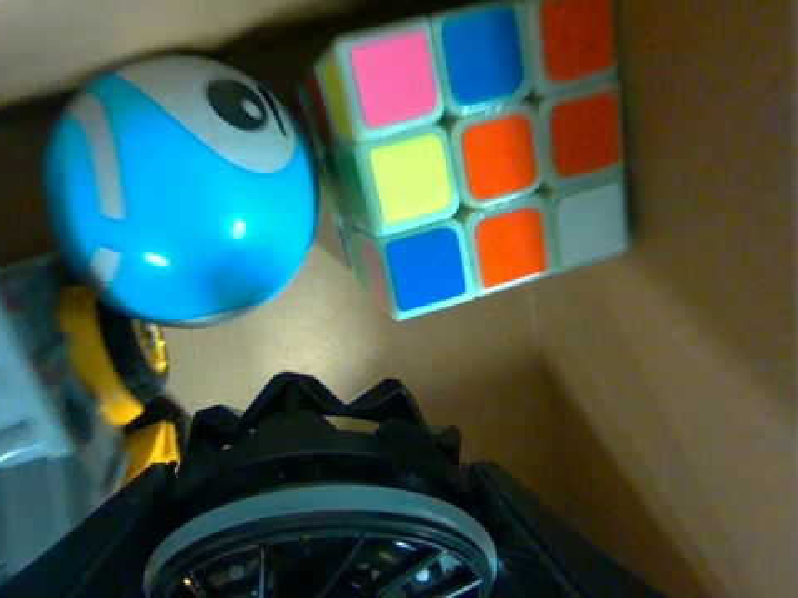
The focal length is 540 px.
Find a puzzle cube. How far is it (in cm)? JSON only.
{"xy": [416, 259], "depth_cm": 11.1}
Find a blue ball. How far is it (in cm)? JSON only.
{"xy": [183, 206], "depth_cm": 10.2}
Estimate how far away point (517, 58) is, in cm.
10.4
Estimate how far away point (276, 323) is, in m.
0.170
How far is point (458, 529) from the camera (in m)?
0.071
